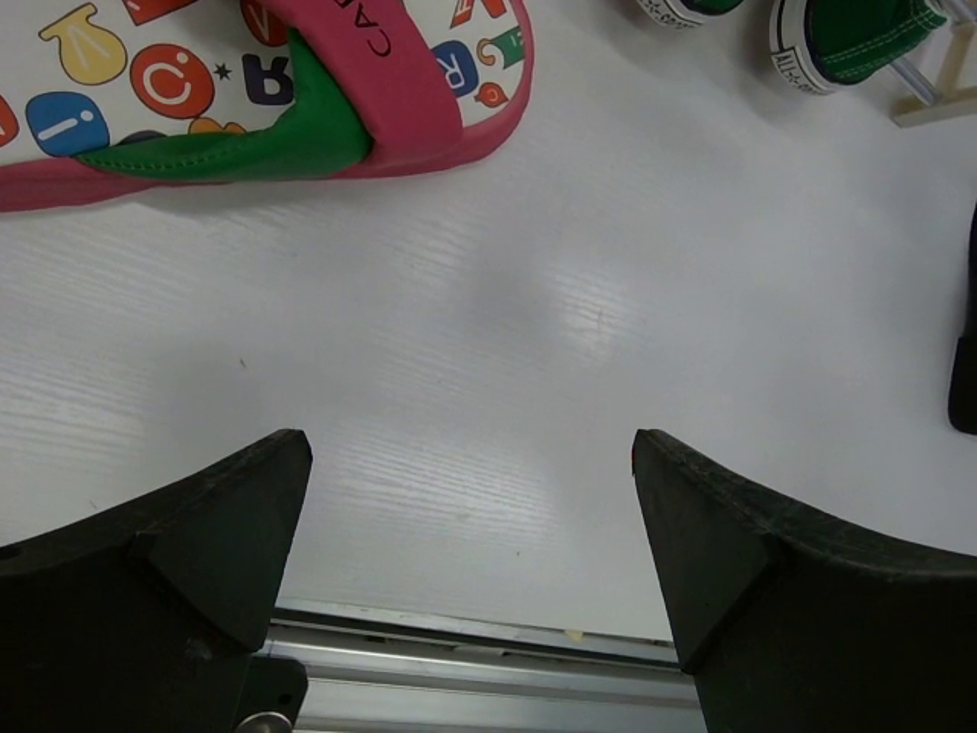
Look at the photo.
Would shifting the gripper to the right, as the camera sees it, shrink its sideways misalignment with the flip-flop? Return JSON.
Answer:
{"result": "no"}
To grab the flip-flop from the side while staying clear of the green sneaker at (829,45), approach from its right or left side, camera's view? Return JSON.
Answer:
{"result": "left"}
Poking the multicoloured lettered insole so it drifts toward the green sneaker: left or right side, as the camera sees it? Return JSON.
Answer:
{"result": "left"}
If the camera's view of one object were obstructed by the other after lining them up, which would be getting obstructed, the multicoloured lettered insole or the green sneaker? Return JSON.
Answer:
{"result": "the green sneaker"}
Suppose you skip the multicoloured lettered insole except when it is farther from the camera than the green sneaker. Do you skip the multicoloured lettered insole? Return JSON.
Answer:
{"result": "yes"}
